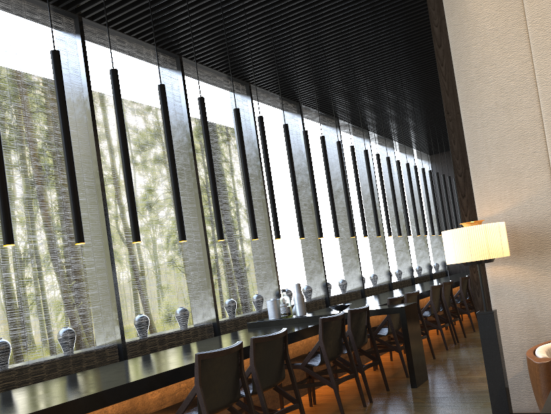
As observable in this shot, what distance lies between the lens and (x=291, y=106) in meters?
9.51

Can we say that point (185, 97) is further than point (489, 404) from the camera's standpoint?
Yes

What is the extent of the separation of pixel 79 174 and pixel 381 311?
310 centimetres

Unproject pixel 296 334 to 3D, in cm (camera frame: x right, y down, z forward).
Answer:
(18, 113, 509)

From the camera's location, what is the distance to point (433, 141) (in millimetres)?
14313

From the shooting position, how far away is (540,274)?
3.70m

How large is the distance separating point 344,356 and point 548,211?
3.50 metres

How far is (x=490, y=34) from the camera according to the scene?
393 cm

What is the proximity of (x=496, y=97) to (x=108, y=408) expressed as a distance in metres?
3.19

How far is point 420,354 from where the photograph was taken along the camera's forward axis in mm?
5543

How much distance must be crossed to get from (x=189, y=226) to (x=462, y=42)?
12.2 ft

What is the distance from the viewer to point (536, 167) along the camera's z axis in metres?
3.75

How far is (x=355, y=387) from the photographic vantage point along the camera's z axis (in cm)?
574

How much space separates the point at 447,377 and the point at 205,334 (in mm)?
2658

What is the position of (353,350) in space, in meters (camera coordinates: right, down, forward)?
(0.70, 1.29, 5.18)

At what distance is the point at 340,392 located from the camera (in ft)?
18.3

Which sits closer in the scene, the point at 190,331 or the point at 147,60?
the point at 190,331

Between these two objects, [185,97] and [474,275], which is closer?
[474,275]

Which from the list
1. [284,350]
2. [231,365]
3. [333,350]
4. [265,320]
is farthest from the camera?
[265,320]

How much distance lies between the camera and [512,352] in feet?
12.3

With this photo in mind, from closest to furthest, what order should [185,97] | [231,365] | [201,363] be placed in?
1. [201,363]
2. [231,365]
3. [185,97]

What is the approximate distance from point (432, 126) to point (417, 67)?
412cm

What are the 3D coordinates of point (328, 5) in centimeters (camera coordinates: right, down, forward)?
(55, -209, 634)
